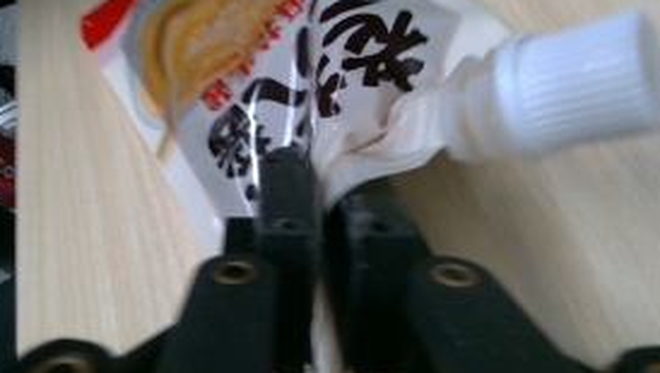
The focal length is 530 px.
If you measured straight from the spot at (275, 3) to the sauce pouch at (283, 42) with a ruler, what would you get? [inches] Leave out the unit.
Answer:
0.6
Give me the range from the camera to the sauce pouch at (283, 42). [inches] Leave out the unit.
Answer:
4.8
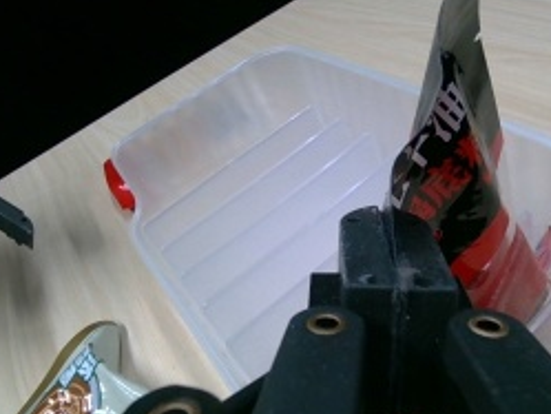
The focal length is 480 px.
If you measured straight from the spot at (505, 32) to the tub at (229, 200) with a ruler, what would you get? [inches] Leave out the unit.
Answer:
11.0
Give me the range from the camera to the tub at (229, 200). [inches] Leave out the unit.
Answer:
12.3
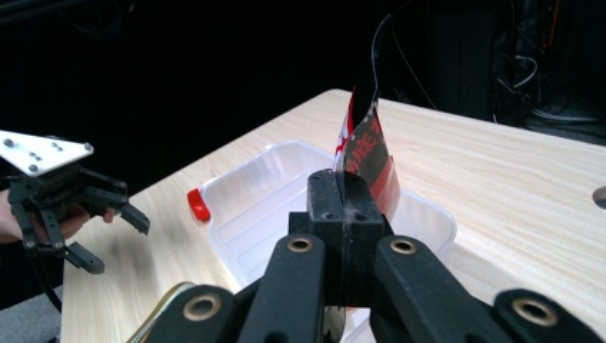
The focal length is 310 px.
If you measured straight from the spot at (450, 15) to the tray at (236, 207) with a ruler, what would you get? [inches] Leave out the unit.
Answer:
48.5
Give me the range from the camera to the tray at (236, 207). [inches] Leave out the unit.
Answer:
14.4
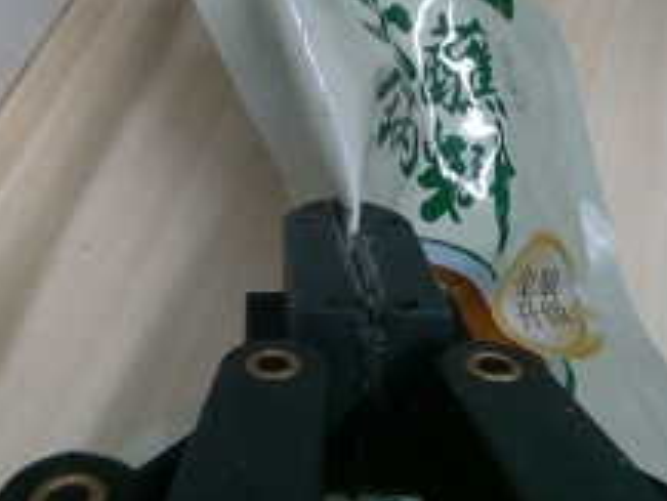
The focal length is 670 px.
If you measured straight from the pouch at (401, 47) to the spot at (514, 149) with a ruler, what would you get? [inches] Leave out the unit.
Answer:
1.3
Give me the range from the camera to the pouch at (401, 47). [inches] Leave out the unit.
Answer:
5.0
